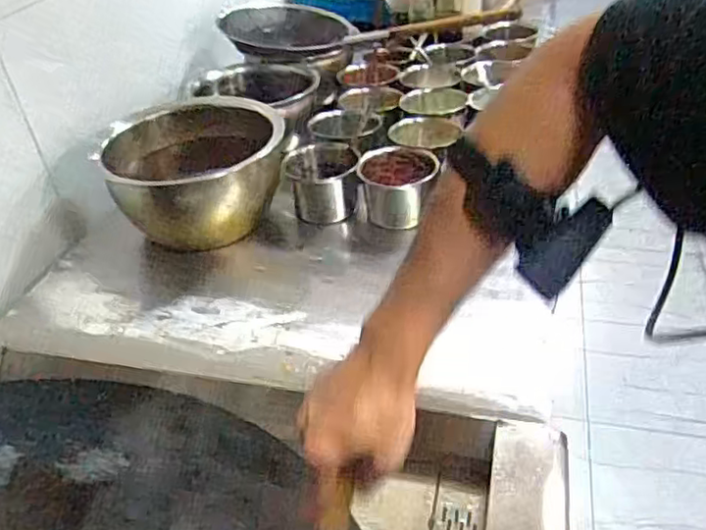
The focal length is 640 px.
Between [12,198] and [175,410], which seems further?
[12,198]

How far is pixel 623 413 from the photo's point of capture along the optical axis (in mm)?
1597

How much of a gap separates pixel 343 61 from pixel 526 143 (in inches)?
42.84

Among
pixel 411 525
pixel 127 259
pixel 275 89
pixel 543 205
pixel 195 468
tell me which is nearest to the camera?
pixel 543 205

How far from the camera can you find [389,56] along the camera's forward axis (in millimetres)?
1441

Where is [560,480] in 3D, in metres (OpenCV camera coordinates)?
(0.213, 0.220, 0.658)

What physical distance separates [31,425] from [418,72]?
3.476 ft

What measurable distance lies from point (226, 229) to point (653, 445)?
1.17 m

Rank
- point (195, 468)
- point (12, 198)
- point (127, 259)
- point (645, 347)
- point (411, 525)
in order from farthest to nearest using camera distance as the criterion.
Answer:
point (645, 347) > point (127, 259) > point (12, 198) > point (411, 525) > point (195, 468)

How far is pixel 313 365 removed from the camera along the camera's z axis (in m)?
0.82

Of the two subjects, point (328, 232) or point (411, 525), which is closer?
point (411, 525)

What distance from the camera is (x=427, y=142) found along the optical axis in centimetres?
114.1

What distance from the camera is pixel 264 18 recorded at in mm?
1478

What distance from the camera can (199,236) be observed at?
1.02 m

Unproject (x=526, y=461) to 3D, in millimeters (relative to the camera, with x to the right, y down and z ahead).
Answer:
(182, 206, 674)

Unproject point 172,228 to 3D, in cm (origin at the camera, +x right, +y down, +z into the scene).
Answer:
(-28.4, -5.8, 100.4)

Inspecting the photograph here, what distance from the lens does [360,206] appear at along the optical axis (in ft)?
3.69

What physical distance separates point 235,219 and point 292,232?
105mm

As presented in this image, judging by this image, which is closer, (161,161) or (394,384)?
(394,384)

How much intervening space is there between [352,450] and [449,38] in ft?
4.19

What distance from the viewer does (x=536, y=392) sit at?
5.440 feet

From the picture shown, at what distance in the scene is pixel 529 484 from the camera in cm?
65.3

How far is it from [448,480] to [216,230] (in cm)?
53.4
